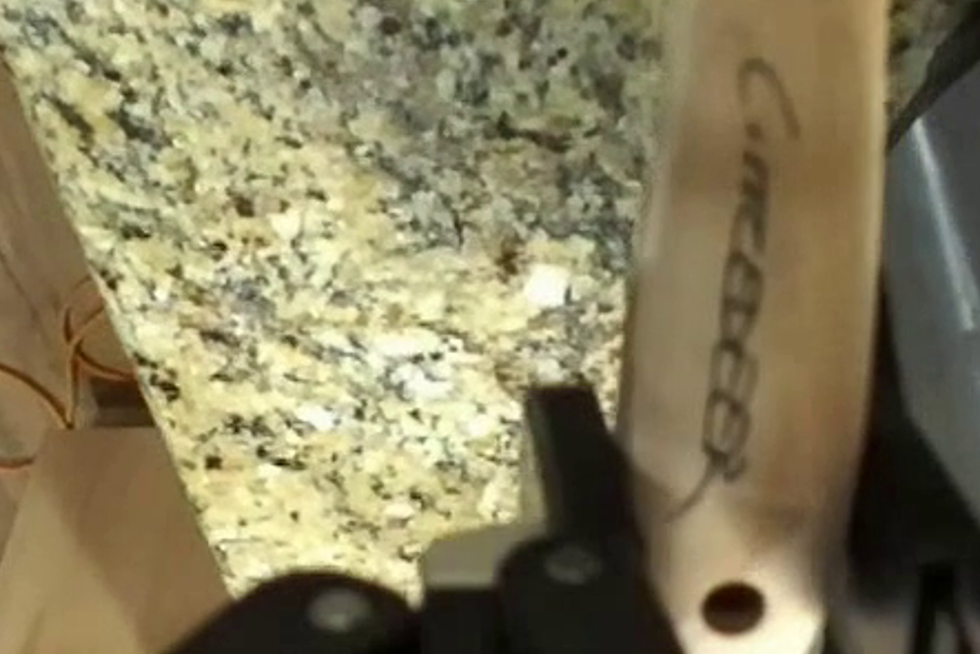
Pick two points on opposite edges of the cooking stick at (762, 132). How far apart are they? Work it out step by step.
Physical size: about 2.0 cm
Endpoints: (662, 124), (883, 143)
Size in the image = sqrt((883 - 662)^2 + (143 - 124)^2) = 222 px
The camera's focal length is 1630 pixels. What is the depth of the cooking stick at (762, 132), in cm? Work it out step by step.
Depth = focal length * physical size / size in the image = 1630 * 2.0 / 222 = 14.7 cm
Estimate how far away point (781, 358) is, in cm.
14.5
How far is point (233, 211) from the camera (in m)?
0.450
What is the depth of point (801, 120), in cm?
14.3
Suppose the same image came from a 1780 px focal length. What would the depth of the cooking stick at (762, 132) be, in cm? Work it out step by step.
Depth = focal length * physical size / size in the image = 1780 * 2.0 / 222 = 16.0 cm
